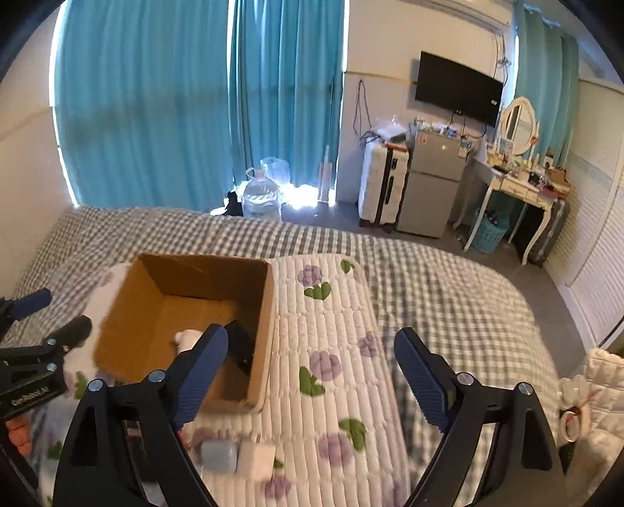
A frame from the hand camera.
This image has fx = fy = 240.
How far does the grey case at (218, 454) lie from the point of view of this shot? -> 19.8 cm
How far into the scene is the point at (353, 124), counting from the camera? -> 161.0 cm
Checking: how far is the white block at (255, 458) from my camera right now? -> 19.9 cm
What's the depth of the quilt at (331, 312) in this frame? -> 36.4 cm
